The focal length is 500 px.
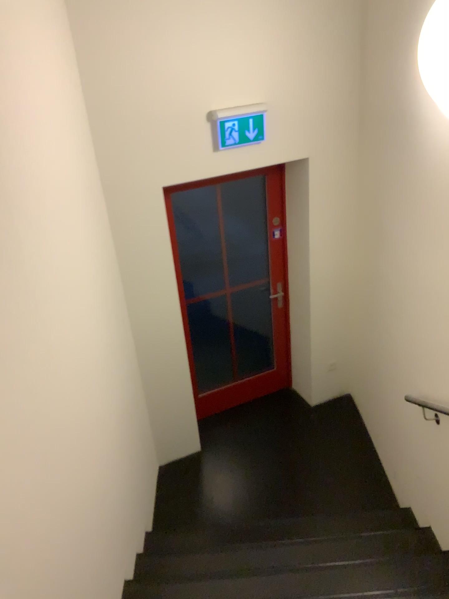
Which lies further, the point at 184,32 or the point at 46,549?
the point at 184,32

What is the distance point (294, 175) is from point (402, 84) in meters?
1.02

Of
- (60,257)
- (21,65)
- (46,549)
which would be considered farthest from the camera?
(60,257)

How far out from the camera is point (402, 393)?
2947 mm

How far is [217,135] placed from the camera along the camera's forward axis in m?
3.00

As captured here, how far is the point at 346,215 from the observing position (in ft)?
11.9

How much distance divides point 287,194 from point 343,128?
1.86 feet

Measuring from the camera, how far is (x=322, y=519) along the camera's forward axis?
3096 millimetres

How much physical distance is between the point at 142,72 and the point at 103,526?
7.47ft

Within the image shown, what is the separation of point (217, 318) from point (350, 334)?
110cm

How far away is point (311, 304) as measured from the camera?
13.0 ft

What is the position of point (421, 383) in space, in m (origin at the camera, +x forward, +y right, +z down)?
(2.67, 1.05, 0.48)

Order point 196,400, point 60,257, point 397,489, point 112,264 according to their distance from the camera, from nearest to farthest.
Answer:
point 60,257, point 112,264, point 397,489, point 196,400

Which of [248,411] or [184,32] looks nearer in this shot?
[184,32]

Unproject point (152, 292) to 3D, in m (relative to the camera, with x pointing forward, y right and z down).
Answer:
(3.26, -0.46, 0.00)

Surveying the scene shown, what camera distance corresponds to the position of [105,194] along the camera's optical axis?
287cm

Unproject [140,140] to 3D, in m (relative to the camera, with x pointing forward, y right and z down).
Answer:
(2.85, -0.47, -0.87)

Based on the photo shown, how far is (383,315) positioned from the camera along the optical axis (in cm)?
320

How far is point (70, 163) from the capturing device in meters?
2.26

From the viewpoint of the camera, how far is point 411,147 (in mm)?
2486

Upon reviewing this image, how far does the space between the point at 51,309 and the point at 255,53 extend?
199 centimetres

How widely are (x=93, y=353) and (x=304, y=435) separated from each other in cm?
225

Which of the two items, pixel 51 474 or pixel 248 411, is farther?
pixel 248 411
